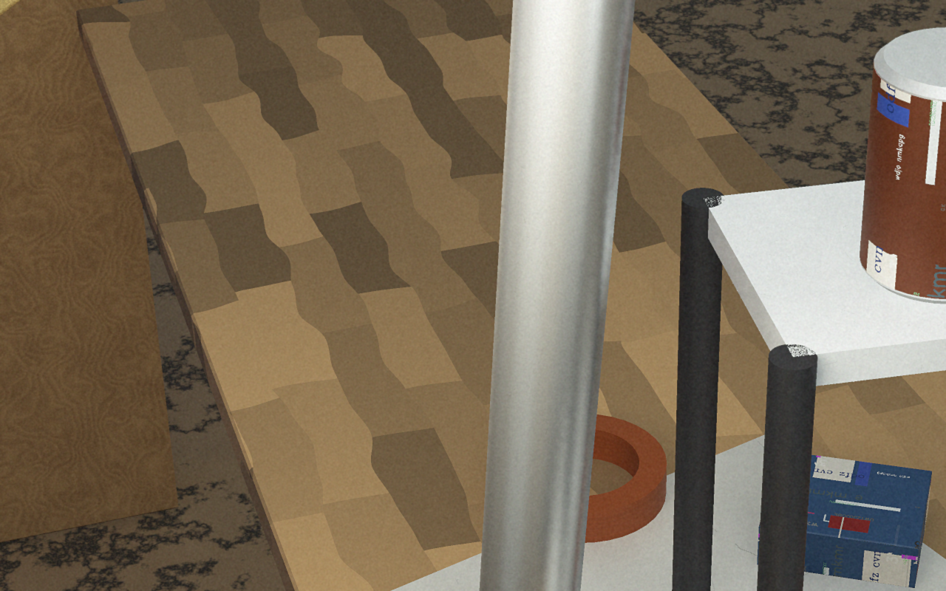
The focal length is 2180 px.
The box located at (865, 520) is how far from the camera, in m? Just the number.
1.34
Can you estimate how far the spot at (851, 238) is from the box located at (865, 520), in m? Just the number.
0.33
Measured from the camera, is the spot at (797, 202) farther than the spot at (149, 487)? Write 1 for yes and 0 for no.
0
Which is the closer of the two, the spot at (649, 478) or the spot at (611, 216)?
spot at (611, 216)
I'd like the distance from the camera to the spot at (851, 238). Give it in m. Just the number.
1.06
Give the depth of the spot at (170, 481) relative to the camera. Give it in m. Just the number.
2.55
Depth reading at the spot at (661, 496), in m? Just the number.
1.41
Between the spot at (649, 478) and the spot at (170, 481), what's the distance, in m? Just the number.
1.24
